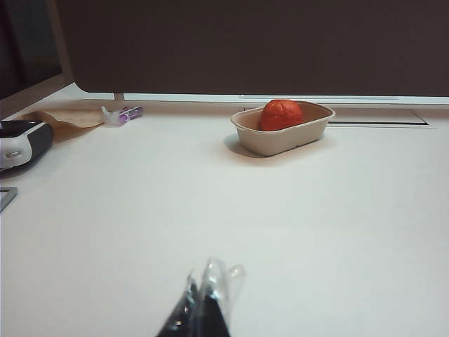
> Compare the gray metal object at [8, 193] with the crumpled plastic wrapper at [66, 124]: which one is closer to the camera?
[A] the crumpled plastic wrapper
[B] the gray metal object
[B] the gray metal object
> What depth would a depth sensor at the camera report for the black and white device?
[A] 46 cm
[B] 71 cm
[A] 46 cm
